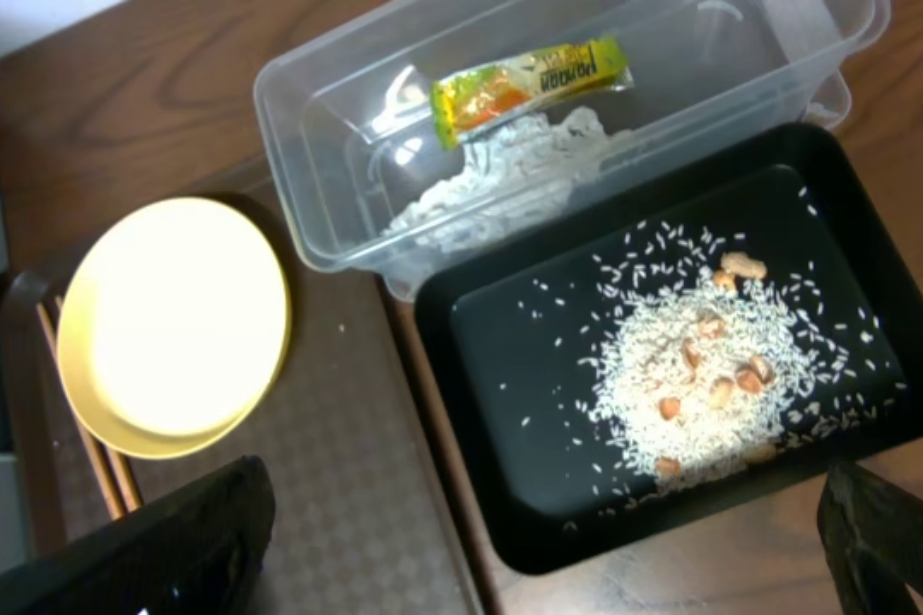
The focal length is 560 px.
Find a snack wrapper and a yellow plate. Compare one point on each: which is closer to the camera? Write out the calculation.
Snack wrapper: at (493, 93), depth ≈ 36.6 cm
Yellow plate: at (173, 332), depth ≈ 40.9 cm
Comparison: 36.6 < 40.9
Closer to the camera: snack wrapper
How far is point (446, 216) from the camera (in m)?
0.30
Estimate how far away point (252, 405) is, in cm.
37.7
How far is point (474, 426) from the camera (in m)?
0.35
